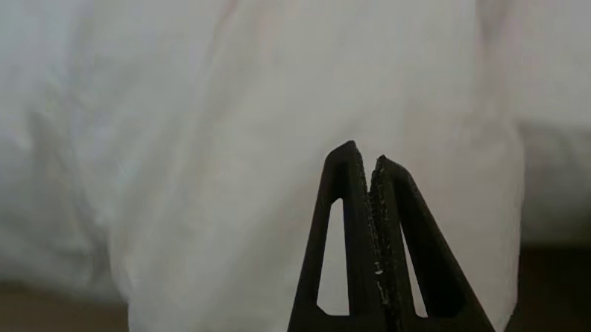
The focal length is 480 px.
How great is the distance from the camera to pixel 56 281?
62.5 cm

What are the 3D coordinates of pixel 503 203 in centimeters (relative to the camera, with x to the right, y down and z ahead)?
(15.2, 2.7, 34.2)

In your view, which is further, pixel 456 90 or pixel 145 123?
pixel 145 123

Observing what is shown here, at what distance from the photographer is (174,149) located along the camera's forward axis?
0.386m

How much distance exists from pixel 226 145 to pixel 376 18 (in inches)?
5.76

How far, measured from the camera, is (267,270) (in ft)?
1.191

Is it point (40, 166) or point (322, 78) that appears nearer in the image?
point (322, 78)

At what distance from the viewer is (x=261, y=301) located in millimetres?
369

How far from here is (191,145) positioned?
0.380 m

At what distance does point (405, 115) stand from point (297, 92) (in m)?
0.085

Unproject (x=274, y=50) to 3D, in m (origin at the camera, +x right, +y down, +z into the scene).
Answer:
(-0.015, -0.088, 0.382)

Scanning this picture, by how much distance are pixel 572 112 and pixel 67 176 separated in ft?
1.594

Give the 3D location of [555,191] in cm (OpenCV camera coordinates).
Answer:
(25.1, 2.5, 44.7)

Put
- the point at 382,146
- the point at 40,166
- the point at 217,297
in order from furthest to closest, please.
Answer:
the point at 40,166 → the point at 217,297 → the point at 382,146

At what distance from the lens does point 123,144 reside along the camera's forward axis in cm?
41.1

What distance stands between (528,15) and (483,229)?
8.39 inches

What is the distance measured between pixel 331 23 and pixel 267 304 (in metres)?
0.219

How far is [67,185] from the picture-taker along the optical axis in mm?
523

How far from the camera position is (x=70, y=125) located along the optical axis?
1.600ft

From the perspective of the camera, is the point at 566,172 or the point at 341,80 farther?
the point at 566,172

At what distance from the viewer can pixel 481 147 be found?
339 millimetres

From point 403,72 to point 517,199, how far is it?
12.7 centimetres

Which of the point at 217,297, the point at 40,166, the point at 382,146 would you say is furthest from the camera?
the point at 40,166
